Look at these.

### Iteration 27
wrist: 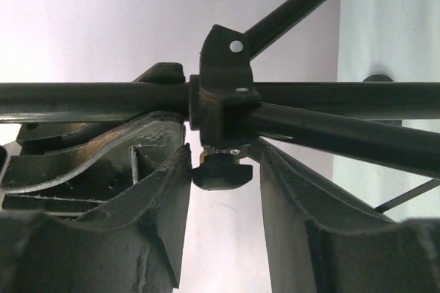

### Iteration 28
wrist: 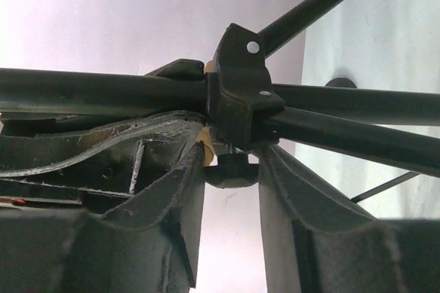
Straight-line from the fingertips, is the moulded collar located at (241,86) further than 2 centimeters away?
yes

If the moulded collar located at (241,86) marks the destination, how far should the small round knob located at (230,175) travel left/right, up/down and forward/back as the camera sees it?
right: 0.5 centimeters / up: 3.9 centimeters / back: 0.7 centimeters

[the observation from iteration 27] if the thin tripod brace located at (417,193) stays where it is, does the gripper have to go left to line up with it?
no

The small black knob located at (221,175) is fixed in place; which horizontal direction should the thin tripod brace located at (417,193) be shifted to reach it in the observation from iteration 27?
left

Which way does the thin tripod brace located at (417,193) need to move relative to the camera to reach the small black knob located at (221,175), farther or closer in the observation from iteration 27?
closer

